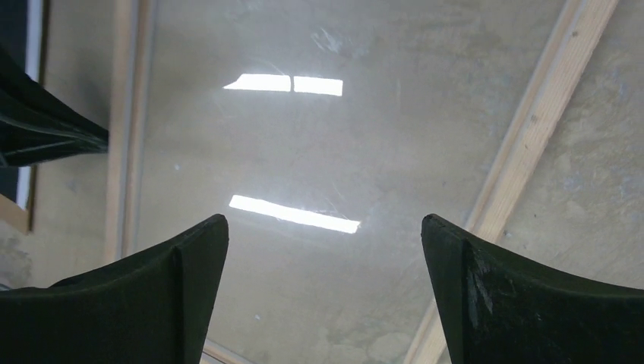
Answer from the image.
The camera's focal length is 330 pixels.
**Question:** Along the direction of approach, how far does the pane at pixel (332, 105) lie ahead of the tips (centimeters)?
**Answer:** Something like 12.4 cm.

